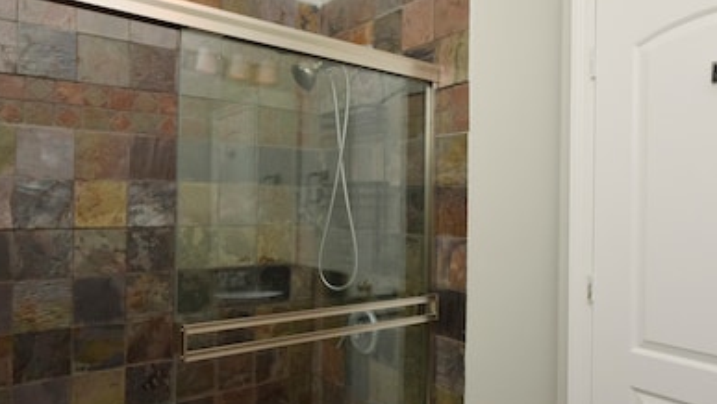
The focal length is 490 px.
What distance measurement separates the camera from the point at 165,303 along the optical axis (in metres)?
1.81

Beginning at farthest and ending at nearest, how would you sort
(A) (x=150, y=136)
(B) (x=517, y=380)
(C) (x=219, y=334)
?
1. (A) (x=150, y=136)
2. (B) (x=517, y=380)
3. (C) (x=219, y=334)

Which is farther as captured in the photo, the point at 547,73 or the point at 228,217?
the point at 547,73

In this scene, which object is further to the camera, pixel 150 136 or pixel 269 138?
pixel 150 136

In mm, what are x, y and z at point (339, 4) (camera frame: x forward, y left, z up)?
(2024, 73, 810)

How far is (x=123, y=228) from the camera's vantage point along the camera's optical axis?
174 centimetres

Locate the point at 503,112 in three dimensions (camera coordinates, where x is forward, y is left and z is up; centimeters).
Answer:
(150, -45, 28)

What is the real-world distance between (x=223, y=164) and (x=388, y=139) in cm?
56

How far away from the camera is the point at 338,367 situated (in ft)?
5.65

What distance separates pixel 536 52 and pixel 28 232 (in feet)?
5.60

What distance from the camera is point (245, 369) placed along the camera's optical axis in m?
1.86

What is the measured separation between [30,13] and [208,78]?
2.56ft

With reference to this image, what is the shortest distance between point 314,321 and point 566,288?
0.83 m

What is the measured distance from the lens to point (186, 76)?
1.23 meters

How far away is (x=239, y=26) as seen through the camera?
1234mm

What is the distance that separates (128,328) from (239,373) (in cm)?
42

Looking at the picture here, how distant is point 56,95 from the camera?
1633 millimetres

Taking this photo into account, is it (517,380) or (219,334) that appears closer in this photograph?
(219,334)

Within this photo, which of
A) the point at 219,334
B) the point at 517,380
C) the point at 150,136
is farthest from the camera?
the point at 150,136

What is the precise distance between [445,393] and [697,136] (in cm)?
103

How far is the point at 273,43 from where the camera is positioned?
1300 mm

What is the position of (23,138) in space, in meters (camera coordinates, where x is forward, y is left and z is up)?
(1.58, 1.04, 0.20)

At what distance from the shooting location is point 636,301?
1.44 metres
